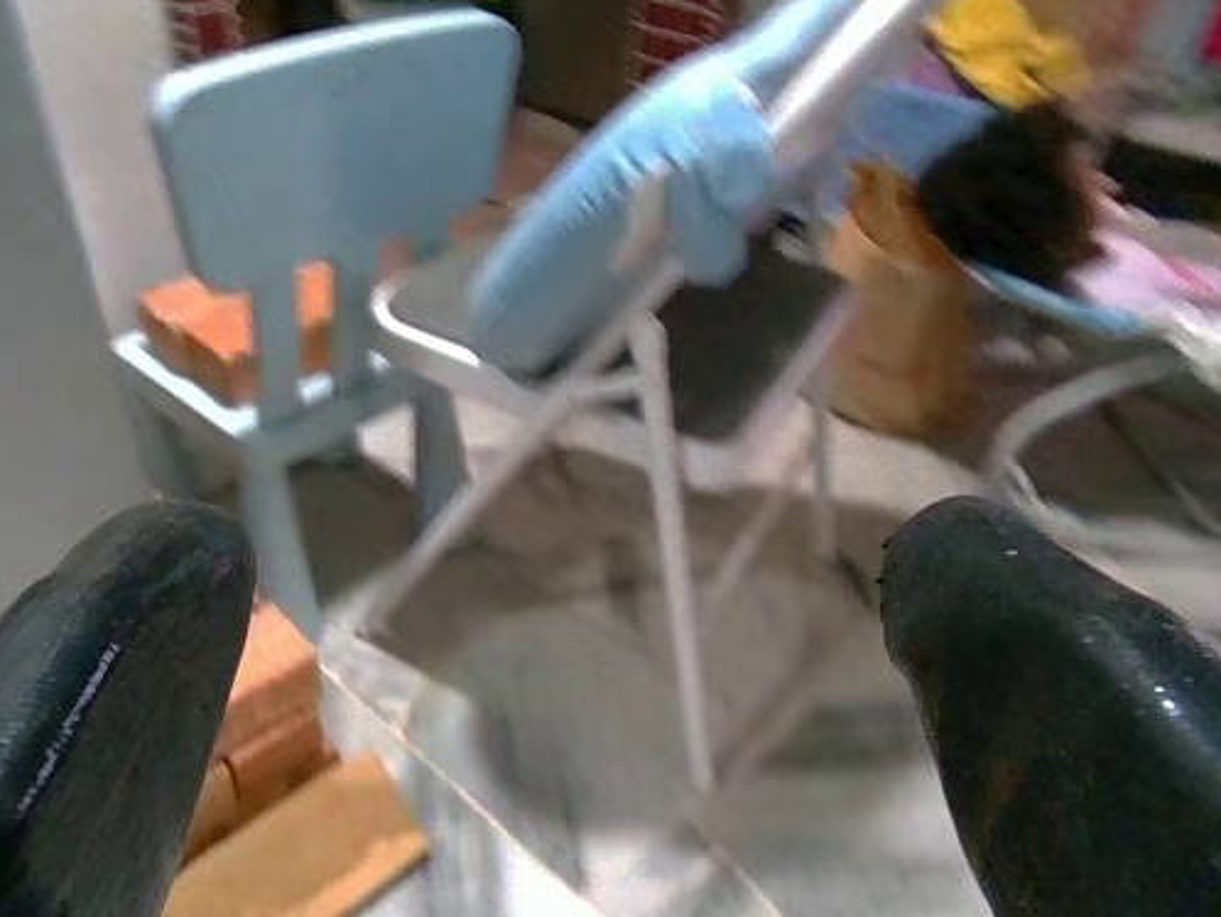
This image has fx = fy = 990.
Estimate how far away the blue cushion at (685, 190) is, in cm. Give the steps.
True span ≈ 12.6 cm
Edge pixels: (611, 116), (746, 251)
Span in the image = √((746 − 611)² + (251 − 116)²) = 191 px
Distance from the camera = focal length × true span ÷ span in the image = 990 × 12.6 ÷ 191 = 65.3 cm
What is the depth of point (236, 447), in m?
0.98
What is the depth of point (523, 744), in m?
1.02
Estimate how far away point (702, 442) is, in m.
0.79
